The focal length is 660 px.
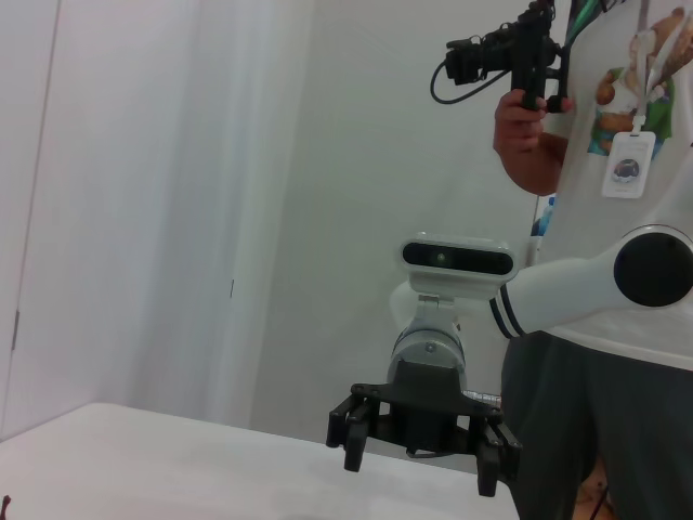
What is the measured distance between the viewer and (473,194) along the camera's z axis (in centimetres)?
177.4

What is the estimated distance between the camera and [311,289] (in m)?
1.80

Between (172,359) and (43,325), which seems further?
(172,359)

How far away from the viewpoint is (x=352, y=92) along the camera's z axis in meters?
1.80

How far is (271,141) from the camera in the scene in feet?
5.12

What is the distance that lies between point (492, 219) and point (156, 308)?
3.318 feet

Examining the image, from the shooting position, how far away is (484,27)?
1.72m

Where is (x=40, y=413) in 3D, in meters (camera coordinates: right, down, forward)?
(-0.357, 0.180, 0.796)

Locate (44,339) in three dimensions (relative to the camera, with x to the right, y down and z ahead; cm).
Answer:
(-34.2, 8.9, 77.4)

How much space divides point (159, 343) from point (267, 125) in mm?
625

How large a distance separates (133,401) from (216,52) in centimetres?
59.3

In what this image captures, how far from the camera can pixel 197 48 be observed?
3.446 ft

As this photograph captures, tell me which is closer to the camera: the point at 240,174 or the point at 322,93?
the point at 240,174

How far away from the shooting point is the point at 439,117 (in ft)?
5.82

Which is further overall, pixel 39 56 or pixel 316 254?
pixel 316 254

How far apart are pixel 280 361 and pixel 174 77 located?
97.9 centimetres

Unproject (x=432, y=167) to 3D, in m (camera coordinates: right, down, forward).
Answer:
(0.252, -0.259, 1.783)

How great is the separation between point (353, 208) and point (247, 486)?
1.16 metres

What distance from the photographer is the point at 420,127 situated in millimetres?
1782

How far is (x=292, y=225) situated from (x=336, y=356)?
0.38m

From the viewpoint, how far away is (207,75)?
110.6 centimetres

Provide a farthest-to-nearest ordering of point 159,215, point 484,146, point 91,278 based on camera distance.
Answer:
1. point 484,146
2. point 159,215
3. point 91,278

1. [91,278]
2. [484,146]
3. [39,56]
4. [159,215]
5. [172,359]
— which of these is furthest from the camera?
[484,146]
